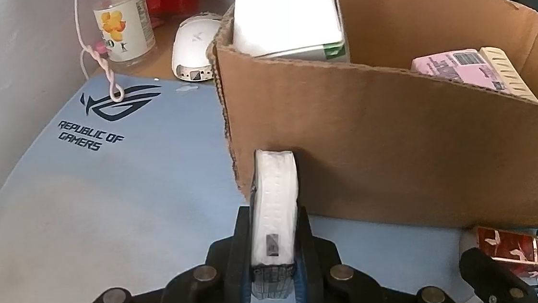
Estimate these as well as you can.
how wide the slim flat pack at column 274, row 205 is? About 0.015 metres.
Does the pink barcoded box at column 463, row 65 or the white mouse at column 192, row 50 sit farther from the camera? The white mouse.
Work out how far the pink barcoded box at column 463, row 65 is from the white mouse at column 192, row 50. About 0.231 metres.
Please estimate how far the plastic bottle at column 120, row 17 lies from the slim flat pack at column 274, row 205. About 0.244 metres.
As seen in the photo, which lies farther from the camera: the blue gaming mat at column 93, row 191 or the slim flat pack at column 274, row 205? The blue gaming mat.
